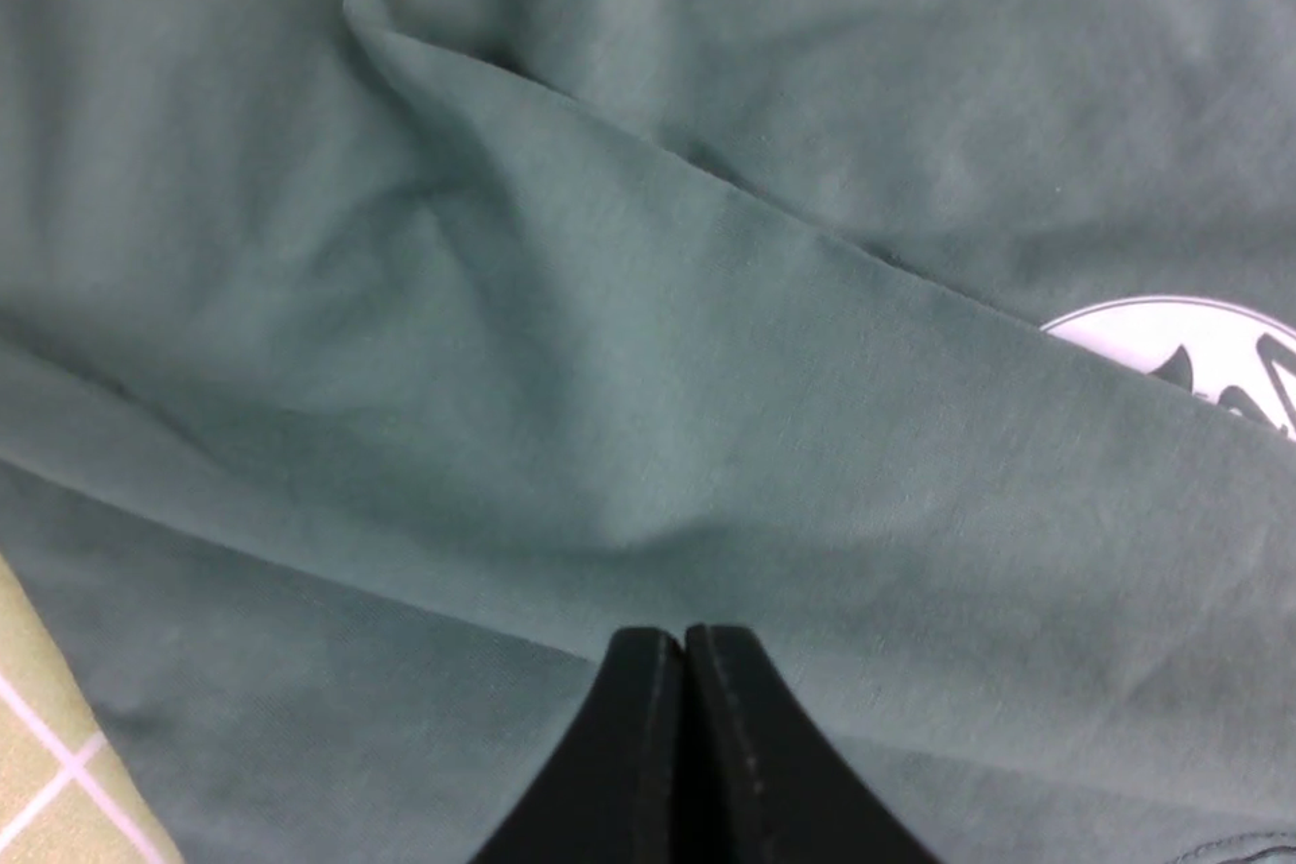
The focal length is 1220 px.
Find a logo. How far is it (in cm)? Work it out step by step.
Position in the image: (1237, 380)
Edge pixels: (1219, 405), (1260, 313)
Span in the image = sqrt((1260 - 1219)^2 + (405 - 313)^2) = 101 px
Real span ≈ 1.9 cm
Depth = focal length * real span / span in the image = 1220 * 1.9 / 101 = 23.0 cm
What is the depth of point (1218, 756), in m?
0.217
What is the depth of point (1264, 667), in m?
0.218
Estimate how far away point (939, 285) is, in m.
0.229
